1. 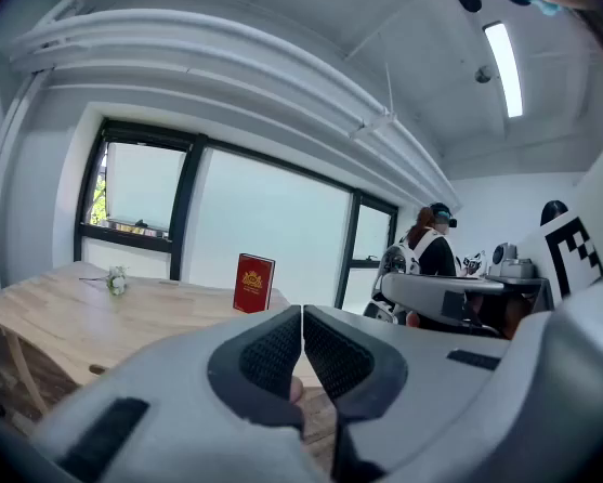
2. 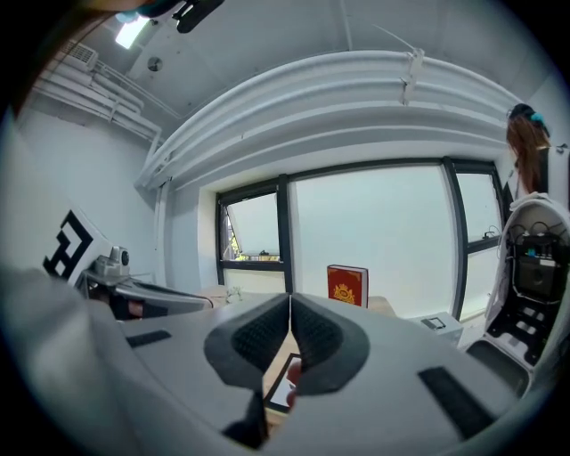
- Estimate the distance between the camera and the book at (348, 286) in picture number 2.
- 0.45 metres
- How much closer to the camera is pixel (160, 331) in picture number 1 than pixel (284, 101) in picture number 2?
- 0.24 metres
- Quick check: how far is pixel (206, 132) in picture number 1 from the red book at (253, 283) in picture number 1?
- 1.14 metres
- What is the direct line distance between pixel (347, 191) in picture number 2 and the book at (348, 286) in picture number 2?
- 0.94 metres
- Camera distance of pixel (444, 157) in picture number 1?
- 2.29 metres
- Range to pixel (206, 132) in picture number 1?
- 0.96 metres
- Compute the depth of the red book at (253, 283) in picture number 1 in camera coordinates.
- 0.72 metres
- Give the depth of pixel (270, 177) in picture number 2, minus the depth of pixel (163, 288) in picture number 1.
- 0.62 metres
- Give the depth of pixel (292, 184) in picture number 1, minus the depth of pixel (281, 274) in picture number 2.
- 0.26 metres
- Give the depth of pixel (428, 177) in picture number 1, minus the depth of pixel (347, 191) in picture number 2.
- 0.37 metres
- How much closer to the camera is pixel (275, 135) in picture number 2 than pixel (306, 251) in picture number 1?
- 0.66 metres
